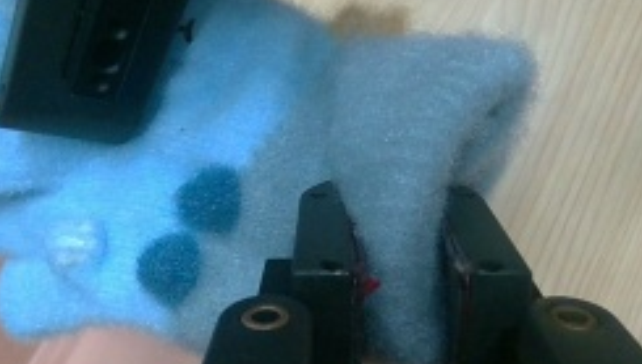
(1) If you measured straight from the blue glove located at (x=171, y=171) to pixel (x=307, y=352) with a ruler, what would you get? A rough figure will do.
Solution: ~8 cm
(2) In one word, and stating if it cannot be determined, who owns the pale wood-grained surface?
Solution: Undeterminable.
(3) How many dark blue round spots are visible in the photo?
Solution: Two spots.
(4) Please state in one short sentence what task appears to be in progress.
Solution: The gripper appears to be grasping a soft, fuzzy item of knitwear.
(5) Is pixel (x=307, y=352) less than 3 cm away from where the picture was taken? (Y/N)
Solution: N
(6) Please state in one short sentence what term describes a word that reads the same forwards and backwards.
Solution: Such a word is called a palindrome.
(7) Which of pixel (x=129, y=255) and pixel (x=98, y=341) is at the greater distance from the camera?
Solution: pixel (x=98, y=341)
